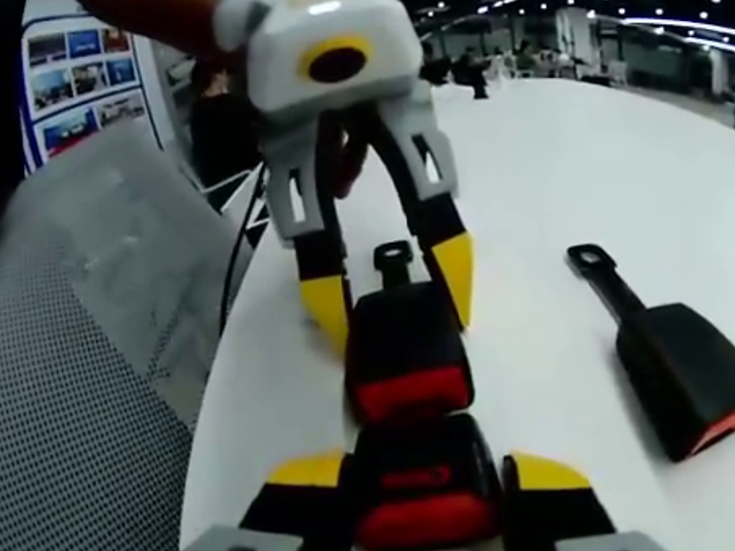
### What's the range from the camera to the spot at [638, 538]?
38 millimetres

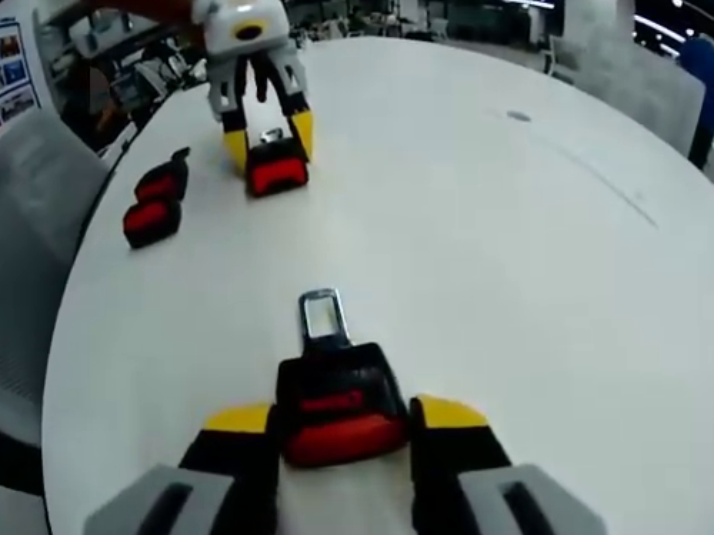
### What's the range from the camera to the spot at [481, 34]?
3991 millimetres

